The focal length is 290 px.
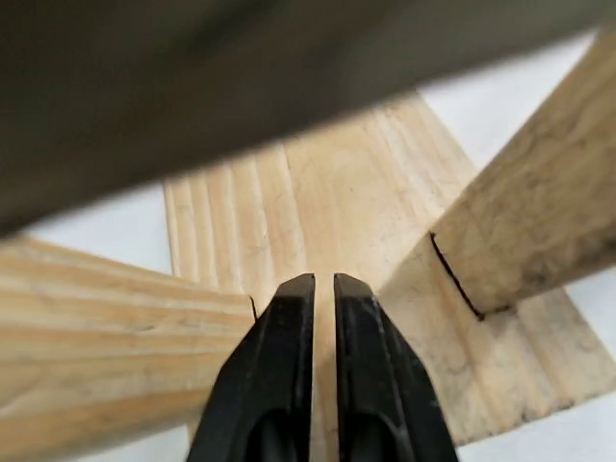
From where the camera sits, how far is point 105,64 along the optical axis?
33 millimetres

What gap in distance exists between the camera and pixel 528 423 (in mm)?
88

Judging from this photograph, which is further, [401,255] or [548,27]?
[401,255]

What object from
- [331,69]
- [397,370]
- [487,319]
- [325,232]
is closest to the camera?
[331,69]

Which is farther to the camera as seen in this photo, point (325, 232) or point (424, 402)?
point (325, 232)

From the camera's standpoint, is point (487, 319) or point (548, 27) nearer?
point (548, 27)

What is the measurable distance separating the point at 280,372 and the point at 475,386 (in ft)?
0.23

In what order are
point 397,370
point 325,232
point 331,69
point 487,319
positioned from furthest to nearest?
point 325,232, point 487,319, point 397,370, point 331,69

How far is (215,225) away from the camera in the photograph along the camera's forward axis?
6.14 inches

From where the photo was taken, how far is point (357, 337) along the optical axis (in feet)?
0.21

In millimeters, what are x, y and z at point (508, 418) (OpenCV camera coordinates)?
(59, 51, 89)

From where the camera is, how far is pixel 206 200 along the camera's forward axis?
0.17 m

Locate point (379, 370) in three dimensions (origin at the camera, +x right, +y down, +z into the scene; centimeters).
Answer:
(1.3, 2.4, 6.0)

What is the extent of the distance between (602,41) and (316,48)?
0.06 m

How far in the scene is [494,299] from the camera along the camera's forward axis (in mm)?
96

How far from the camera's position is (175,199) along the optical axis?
0.613 ft

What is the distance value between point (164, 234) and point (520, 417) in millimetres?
186

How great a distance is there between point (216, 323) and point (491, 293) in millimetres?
92

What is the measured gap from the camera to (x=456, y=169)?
5.19 inches

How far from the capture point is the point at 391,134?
0.14 m

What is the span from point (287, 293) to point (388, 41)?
0.193 feet

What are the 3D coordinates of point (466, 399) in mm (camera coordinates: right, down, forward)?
(47, 46, 91)

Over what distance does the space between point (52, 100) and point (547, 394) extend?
130mm
